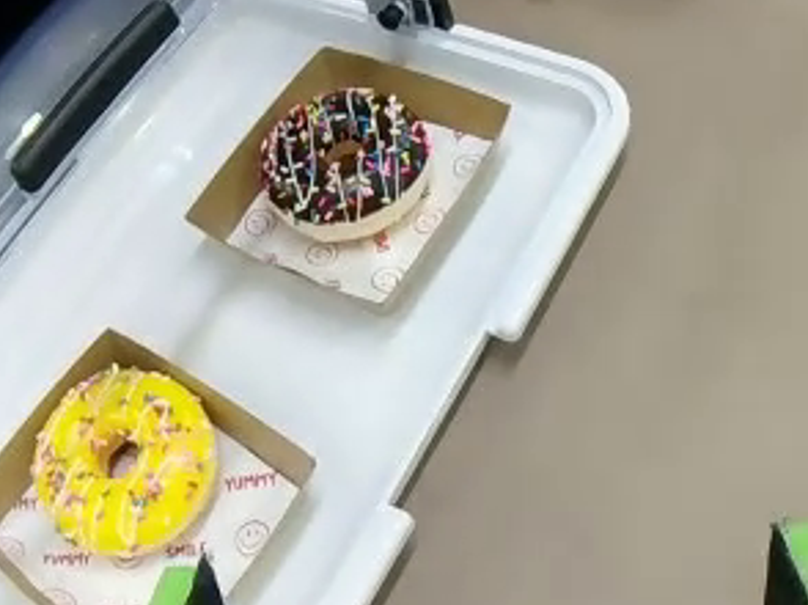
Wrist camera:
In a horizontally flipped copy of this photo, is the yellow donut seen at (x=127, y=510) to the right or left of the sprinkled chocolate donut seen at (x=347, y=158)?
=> right
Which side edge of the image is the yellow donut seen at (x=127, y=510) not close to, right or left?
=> right
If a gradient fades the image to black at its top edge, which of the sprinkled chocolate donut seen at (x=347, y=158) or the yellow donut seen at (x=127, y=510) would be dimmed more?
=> the sprinkled chocolate donut
